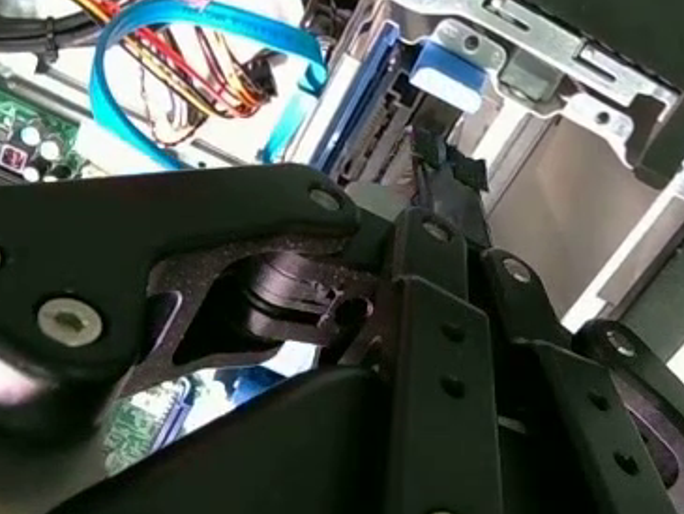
how much farther the spot at pixel (227, 77) is than the spot at pixel (602, 124) - 0.097 m.
how much farther the spot at pixel (261, 122) is than the spot at pixel (426, 469) - 0.263 m.
how much farther the spot at pixel (327, 30) is than the spot at pixel (473, 496) - 0.215 m.
the spot at pixel (467, 30) distance from lens - 0.160 m.
range the spot at pixel (261, 122) to the spot at pixel (426, 469) - 0.278 m.
